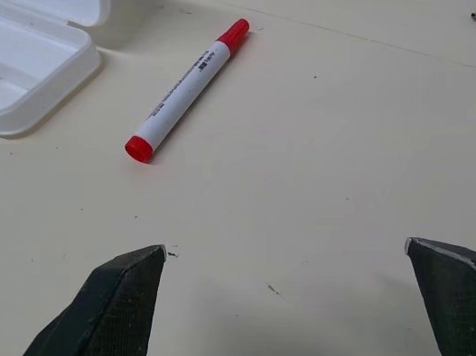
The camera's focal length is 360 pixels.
gripper aperture needed for the red marker located at 185,89? Give it in m. roughly 0.014m
From this vantage point, how far off is the red marker located at 185,89? Give it in m. roughly 0.198m
